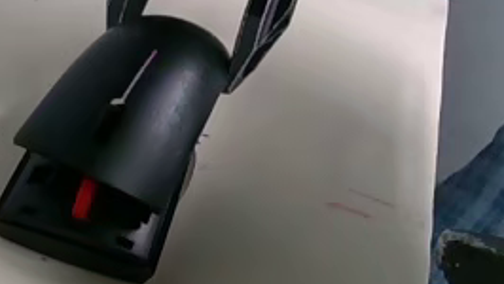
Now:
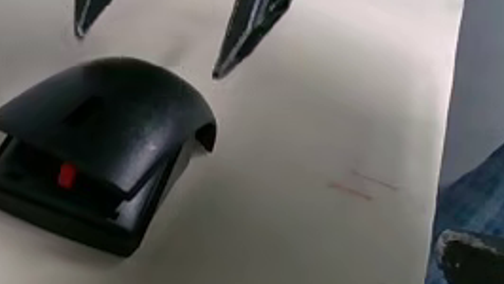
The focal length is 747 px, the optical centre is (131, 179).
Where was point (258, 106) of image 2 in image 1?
[256, 124]
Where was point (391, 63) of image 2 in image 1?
[382, 74]
